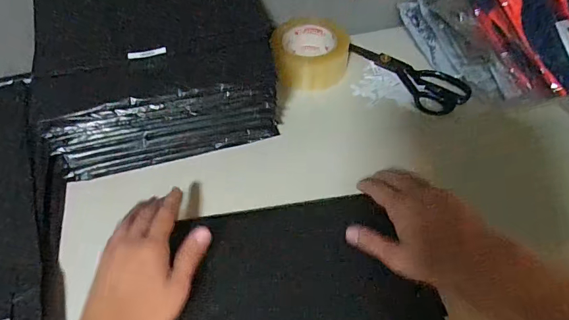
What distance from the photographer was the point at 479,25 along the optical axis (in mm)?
547

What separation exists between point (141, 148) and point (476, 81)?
18.75 inches

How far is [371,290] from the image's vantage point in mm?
387

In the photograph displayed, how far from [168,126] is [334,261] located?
0.260 metres

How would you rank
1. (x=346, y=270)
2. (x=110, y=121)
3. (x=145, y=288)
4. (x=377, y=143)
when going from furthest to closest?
(x=377, y=143) > (x=110, y=121) > (x=346, y=270) > (x=145, y=288)

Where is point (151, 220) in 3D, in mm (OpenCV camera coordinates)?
(-135, 62, 404)

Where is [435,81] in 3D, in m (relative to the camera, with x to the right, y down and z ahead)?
(0.221, -0.115, 0.584)

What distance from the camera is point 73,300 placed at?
0.419 meters

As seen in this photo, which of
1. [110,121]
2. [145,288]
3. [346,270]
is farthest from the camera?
[110,121]

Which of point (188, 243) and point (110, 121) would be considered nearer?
point (188, 243)

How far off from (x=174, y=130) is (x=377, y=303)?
1.023 ft

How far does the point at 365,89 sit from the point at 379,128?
88 millimetres

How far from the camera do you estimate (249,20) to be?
570 millimetres

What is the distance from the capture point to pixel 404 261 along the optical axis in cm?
38.2

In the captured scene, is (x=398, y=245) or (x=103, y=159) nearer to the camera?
(x=398, y=245)

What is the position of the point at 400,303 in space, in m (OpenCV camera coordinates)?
(0.108, 0.134, 0.375)

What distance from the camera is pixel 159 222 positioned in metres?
0.404

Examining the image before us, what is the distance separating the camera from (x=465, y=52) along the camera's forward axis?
1.882 feet

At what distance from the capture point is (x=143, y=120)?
489mm

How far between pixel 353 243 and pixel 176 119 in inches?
10.24

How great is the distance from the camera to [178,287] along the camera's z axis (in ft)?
1.211

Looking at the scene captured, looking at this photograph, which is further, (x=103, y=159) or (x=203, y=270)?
(x=103, y=159)

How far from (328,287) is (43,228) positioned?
0.328m
